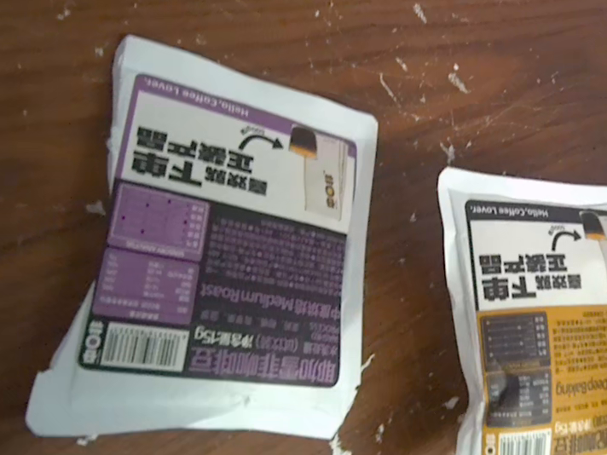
> Distance of the purple pouch @ [230, 252] from the lens? Roughly is fine. (Use "unknown" if it's out of view.)
~21cm
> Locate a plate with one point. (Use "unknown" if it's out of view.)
unknown
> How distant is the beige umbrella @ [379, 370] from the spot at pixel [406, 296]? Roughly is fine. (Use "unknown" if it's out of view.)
unknown
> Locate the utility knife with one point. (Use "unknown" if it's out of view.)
unknown
